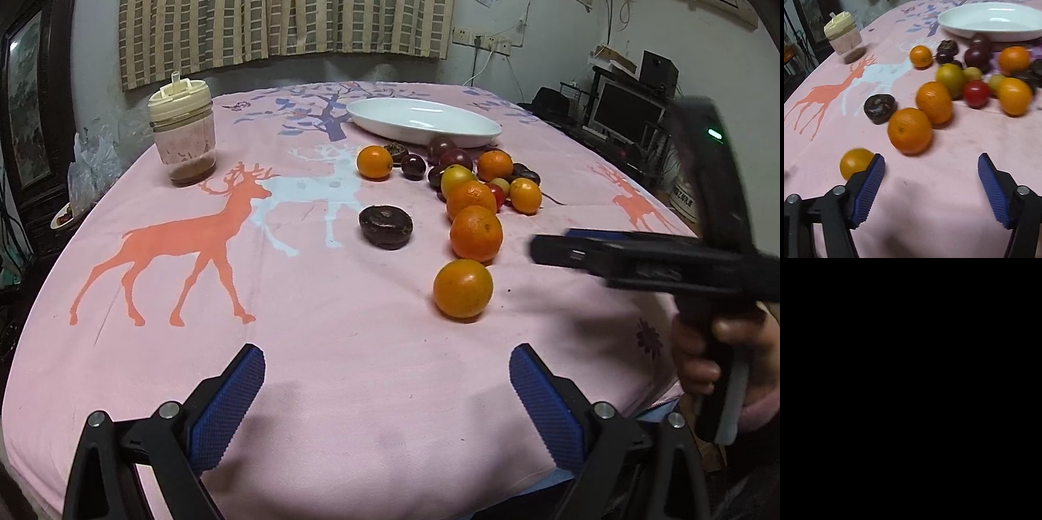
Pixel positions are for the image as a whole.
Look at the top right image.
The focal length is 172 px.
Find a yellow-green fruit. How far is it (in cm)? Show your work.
Location: (950, 77)
Edge pixels: (941, 66), (963, 90)
Span in pixels = √((963 − 941)² + (90 − 66)²) = 33 px
Actual span ≈ 3.8 cm
Distance = focal length × actual span / span in pixels = 172 × 3.8 / 33 = 19.8 cm
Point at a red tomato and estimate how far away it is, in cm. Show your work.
Location: (976, 93)
Edge pixels: (977, 79), (977, 109)
Span in pixels = 109 − 79 = 30 px
Actual span ≈ 3.2 cm
Distance = focal length × actual span / span in pixels = 172 × 3.2 / 30 = 18.3 cm
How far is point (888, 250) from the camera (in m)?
0.097
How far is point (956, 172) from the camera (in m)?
0.142
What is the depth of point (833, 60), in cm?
43.1
